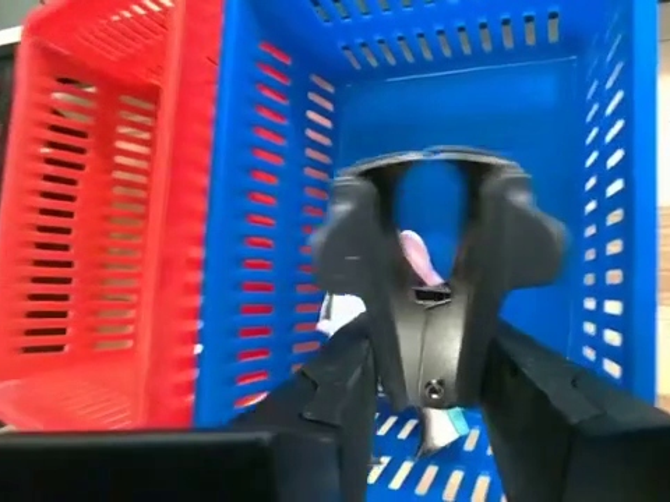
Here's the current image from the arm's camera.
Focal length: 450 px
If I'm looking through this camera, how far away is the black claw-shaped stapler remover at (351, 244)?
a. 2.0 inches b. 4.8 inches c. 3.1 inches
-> c
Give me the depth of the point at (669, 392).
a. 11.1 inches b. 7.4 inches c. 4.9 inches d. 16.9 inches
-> c
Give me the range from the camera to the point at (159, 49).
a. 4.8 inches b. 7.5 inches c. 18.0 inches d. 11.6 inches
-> b
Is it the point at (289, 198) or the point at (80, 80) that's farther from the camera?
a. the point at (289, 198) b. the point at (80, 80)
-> b
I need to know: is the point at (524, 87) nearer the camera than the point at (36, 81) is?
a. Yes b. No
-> a
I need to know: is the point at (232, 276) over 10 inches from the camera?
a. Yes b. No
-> b
